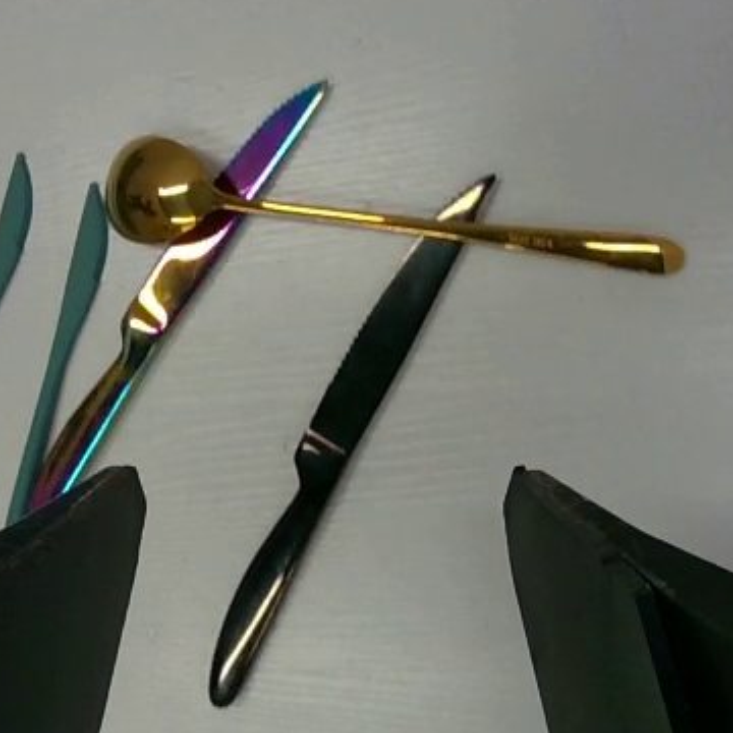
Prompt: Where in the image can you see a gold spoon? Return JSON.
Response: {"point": [387, 220]}

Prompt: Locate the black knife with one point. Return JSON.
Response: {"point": [336, 438]}

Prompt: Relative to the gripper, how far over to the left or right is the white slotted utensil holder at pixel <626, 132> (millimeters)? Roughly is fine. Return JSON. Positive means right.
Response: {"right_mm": null}

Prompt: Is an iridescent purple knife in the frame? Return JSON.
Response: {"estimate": true}

